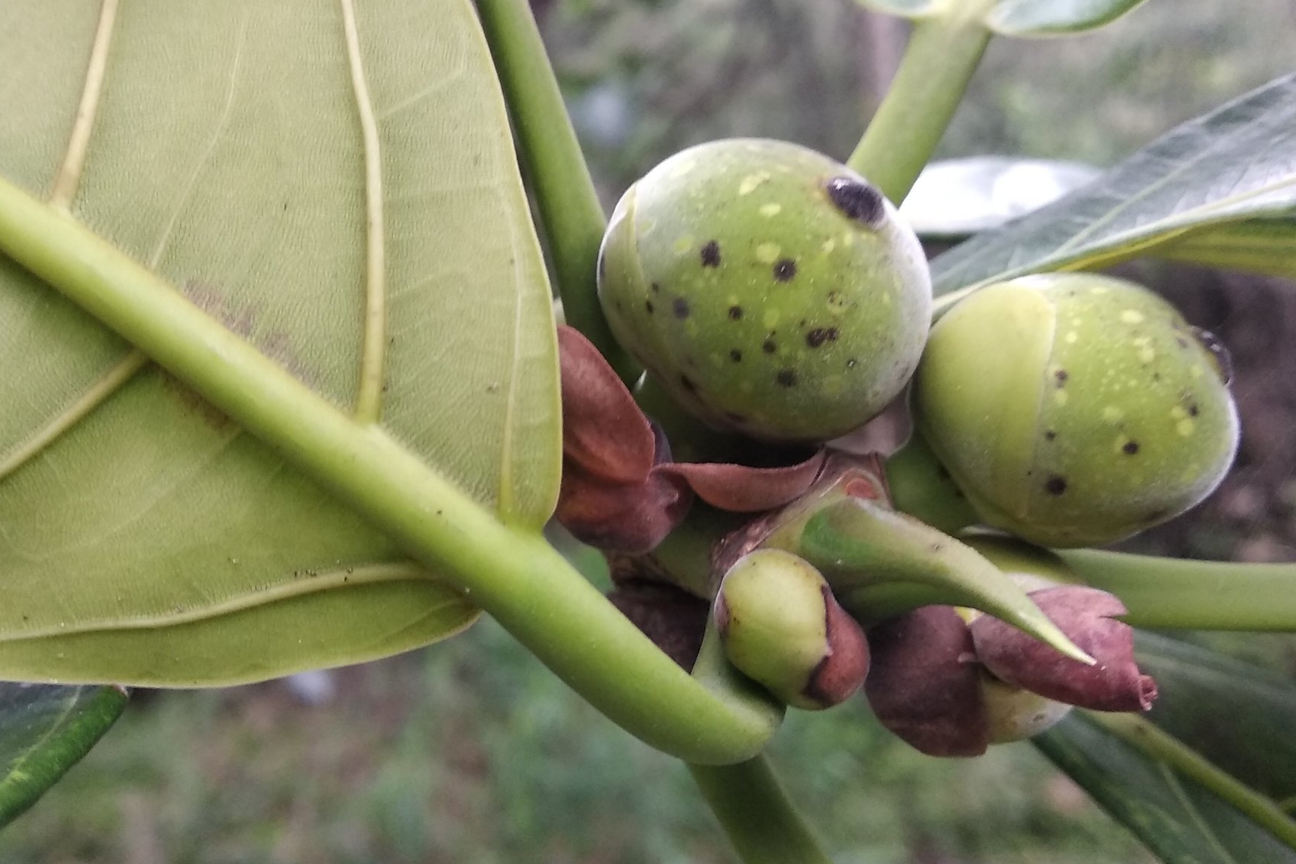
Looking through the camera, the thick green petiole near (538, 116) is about 0.121 meters away.
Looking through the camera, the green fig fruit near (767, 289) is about 0.105 meters away.
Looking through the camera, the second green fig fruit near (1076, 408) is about 0.108 meters away.
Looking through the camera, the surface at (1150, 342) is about 0.109 meters away.
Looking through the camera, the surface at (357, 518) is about 0.104 meters away.
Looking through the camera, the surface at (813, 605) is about 0.104 meters away.
